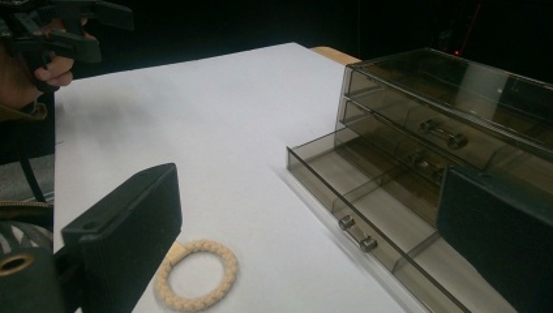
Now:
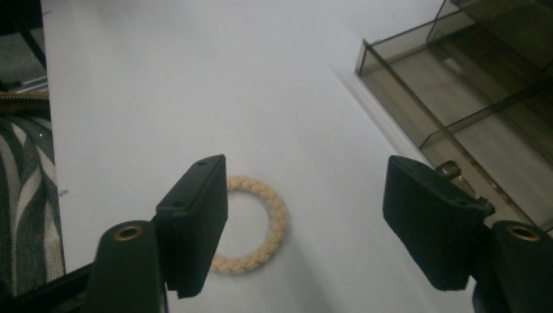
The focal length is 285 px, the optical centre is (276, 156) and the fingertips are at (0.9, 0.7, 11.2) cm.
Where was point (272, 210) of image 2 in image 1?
[226, 261]
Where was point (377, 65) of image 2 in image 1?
[299, 163]
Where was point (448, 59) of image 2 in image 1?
[348, 156]
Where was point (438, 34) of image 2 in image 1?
[339, 142]
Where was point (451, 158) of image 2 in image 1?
[348, 214]
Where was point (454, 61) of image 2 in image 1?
[352, 157]
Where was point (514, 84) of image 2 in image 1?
[386, 165]
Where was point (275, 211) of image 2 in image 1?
[228, 261]
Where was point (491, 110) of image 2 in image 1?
[375, 183]
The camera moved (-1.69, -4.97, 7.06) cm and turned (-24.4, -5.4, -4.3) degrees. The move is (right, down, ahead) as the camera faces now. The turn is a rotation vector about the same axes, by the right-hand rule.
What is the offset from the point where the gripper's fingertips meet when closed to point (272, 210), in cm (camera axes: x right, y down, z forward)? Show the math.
In image 1: (226, 261)
Lens distortion: small
Without the rotation = (226, 261) rotated by (24.4, 5.4, 4.3) degrees = (253, 132)
Shift in y = 132 − 210 = -78 px
Pixels from centre = 132 − 156 = -24 px
Depth = (focal length × move down − pixels from centre × move ahead) ÷ shift = (285 × (-4.97) − (-24) × 7.06) ÷ (-78) = (-1416.45 − (-169.44)) ÷ (-78) = -1247.01 ÷ (-78) = 16.0 cm
Right of the camera = (x − centre x) × depth ÷ focal length = (272 − 276) × 16.0 ÷ 285 = -0.2 cm
Down from the camera = (y − centre y) × depth ÷ focal length = (210 − 156) × 16.0 ÷ 285 = 3.0 cm
From the fingertips = (right, down, depth) − fingertips = (-0.2, 3.0, 16.0) − (0.9, 0.7, 11.2) = (-1.1, 2.3, 4.8) cm
Would closing now pinch that exact spot? no
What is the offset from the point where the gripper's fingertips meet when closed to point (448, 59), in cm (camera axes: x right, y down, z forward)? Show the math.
In image 1: (348, 156)
Lens distortion: small
Without the rotation = (348, 156) rotated by (24.4, 5.4, 4.3) degrees = (391, 32)
Shift in x = 391 − 448 = -57 px
Pixels from centre = 391 − 276 = 115 px
Depth = (focal length × move right − pixels from centre × move ahead) ÷ shift = (285 × (-1.69) − 115 × 7.06) ÷ (-57) = (-481.65 − 811.9) ÷ (-57) = -1293.55 ÷ (-57) = 22.7 cm
Right of the camera ≈ 13.9 cm
Down from the camera ≈ -7.8 cm
From the fingertips = (right, down, depth) − fingertips = (13.9, -7.8, 22.7) − (0.9, 0.7, 11.2) = (13.0, -8.5, 11.5) cm
Would closing now pinch that exact spot? no
